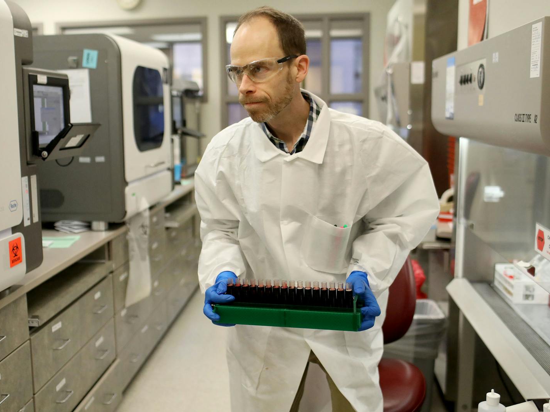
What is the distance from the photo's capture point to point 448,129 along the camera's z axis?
6.10ft

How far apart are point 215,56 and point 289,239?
12.5 ft

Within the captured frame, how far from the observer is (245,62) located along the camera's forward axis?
1369 mm

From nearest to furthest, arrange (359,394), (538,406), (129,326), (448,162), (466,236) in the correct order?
(538,406) < (359,394) < (466,236) < (129,326) < (448,162)

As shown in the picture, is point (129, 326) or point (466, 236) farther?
point (129, 326)

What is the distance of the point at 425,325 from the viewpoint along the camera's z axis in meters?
2.24

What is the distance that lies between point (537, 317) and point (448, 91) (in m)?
0.77

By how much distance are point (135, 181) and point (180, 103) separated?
156 cm

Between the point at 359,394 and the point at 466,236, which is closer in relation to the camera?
the point at 359,394

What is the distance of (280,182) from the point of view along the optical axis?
146cm

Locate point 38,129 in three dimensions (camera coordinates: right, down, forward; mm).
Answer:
(-804, -260, 1859)

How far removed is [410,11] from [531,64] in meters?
2.22

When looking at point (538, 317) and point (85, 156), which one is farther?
point (85, 156)

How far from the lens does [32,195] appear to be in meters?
1.63

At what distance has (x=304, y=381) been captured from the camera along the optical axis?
5.05ft

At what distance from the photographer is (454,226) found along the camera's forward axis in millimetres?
2188

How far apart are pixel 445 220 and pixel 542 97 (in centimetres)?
168

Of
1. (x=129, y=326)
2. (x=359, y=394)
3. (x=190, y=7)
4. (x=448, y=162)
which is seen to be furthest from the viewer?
(x=190, y=7)

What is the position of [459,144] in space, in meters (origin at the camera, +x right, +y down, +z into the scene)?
(0.71, -0.24, 2.09)

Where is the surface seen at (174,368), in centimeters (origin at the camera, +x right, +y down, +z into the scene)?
(-53, 86, 288)

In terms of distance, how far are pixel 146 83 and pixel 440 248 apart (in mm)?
1621

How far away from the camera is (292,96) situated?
1444 millimetres

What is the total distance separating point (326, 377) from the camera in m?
1.52
